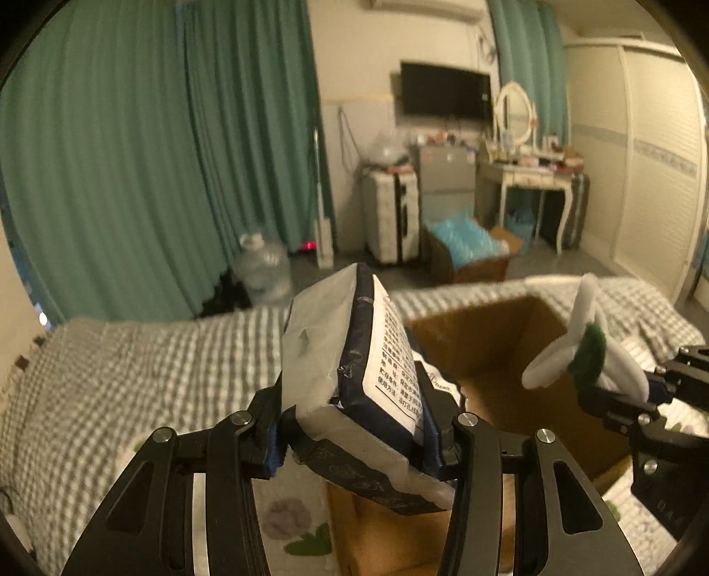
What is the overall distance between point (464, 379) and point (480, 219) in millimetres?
2001

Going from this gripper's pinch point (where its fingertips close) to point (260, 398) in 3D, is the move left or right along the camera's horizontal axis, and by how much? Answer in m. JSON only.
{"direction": "left", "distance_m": 0.032}

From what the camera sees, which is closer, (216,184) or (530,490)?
(530,490)

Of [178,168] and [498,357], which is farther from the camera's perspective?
[178,168]

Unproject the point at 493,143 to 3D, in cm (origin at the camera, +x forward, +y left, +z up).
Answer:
(161.6, -106.5, 116.0)

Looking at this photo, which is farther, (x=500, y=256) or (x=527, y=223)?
(x=527, y=223)

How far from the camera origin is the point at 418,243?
1720mm

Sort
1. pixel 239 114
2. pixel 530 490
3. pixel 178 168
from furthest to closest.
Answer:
pixel 239 114 → pixel 178 168 → pixel 530 490

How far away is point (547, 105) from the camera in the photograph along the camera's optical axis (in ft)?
4.702

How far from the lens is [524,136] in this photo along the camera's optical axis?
63.64 inches

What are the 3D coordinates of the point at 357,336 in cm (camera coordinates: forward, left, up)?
(8.2, -0.2, -1.2)

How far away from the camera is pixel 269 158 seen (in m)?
1.718

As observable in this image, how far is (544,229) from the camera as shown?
6.497 feet

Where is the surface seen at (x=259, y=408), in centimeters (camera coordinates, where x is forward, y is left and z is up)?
(8.3, 3.1, -3.7)

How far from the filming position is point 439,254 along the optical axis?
1.491 meters

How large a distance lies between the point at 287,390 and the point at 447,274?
1.492 metres

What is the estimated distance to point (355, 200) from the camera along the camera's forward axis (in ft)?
6.334

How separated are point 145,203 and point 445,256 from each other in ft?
5.252

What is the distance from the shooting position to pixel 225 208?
1.823 meters

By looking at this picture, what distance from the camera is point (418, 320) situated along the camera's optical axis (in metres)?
0.216

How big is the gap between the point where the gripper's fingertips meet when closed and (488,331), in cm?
17.6

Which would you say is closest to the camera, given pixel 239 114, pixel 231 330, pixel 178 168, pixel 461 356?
pixel 461 356

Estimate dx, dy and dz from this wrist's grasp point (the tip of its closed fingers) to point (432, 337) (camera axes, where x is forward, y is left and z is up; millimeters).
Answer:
(100, -71, 0)

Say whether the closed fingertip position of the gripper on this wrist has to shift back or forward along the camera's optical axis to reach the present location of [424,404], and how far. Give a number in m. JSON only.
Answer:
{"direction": "back", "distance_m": 0.043}

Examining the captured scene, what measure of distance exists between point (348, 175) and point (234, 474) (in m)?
1.999

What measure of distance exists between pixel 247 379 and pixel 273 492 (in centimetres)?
14.8

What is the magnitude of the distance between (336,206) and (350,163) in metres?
0.340
